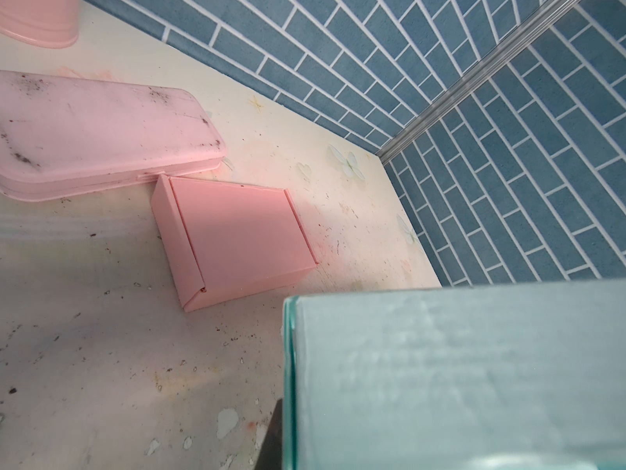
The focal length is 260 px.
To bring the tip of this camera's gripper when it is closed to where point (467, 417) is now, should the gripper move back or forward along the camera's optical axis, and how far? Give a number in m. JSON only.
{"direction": "back", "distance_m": 0.035}

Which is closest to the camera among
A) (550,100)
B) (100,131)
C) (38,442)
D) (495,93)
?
(38,442)

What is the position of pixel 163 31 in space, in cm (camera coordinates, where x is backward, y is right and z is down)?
(-40.5, -22.7, -28.4)

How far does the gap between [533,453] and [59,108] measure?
0.317 meters

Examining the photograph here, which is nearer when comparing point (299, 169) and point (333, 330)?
point (333, 330)

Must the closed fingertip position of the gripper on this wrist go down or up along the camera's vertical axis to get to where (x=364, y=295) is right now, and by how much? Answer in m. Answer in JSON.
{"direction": "up", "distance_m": 0.042}

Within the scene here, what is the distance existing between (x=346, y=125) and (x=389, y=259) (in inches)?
14.53

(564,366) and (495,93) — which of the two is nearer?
(564,366)

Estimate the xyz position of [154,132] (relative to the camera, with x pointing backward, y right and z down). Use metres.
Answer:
(-0.255, -0.156, -0.092)

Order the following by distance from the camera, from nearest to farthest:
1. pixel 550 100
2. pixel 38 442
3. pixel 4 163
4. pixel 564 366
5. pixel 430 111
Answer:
pixel 564 366
pixel 38 442
pixel 4 163
pixel 550 100
pixel 430 111

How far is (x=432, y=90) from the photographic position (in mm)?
740

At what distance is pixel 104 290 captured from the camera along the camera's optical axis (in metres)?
0.188

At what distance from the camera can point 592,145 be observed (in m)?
0.586

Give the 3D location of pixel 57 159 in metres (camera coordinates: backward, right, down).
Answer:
(-0.183, -0.186, -0.051)

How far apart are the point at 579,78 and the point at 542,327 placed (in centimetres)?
79.9

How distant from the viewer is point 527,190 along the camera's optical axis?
2.118 ft

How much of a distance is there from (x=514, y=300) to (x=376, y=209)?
1.881 feet

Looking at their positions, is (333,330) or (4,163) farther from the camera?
(4,163)

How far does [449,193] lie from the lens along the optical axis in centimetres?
76.1

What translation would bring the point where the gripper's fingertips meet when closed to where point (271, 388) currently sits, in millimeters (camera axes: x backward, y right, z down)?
(-152, -34, 80)

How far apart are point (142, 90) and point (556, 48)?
2.708 ft

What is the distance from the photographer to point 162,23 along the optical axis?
0.398 meters

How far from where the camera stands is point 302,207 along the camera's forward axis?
1.395ft

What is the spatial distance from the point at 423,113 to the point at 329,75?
0.355 meters

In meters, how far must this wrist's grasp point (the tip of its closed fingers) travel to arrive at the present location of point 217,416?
0.152

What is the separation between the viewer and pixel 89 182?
0.667ft

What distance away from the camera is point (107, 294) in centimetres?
18.8
